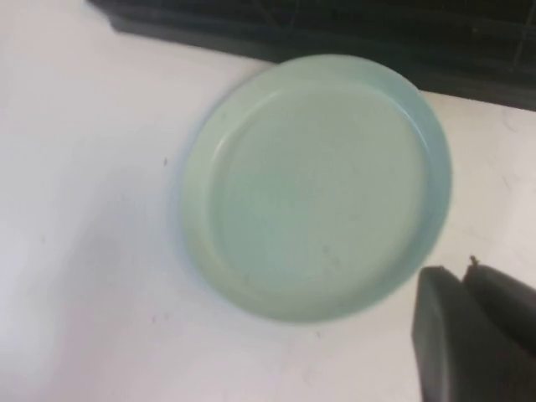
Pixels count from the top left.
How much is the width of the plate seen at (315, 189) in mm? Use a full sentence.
The plate seen at (315, 189) is approximately 199 mm in width.
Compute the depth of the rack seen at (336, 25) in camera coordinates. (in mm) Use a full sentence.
The camera is separated from the rack seen at (336, 25) by 346 mm.
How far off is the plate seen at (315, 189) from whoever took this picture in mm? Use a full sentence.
The picture puts the plate seen at (315, 189) at a depth of 356 mm.
